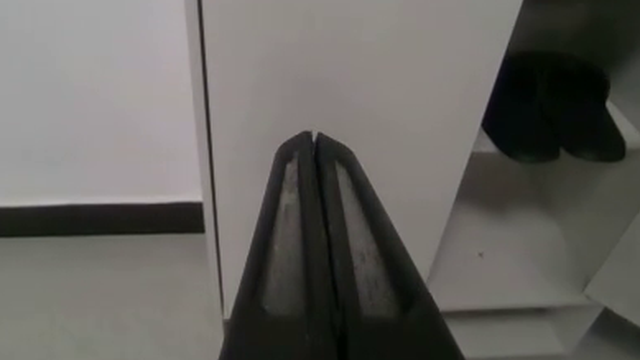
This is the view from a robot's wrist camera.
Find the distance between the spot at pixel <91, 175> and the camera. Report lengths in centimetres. 89.8 centimetres.
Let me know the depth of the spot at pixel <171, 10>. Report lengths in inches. 28.5 inches.
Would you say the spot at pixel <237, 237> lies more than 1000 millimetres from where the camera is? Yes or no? No.
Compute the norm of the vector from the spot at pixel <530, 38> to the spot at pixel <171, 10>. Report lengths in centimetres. 53.0 centimetres.
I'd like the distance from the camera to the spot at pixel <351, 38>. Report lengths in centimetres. 46.3 centimetres.
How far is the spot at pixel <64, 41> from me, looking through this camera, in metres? 0.734 metres.
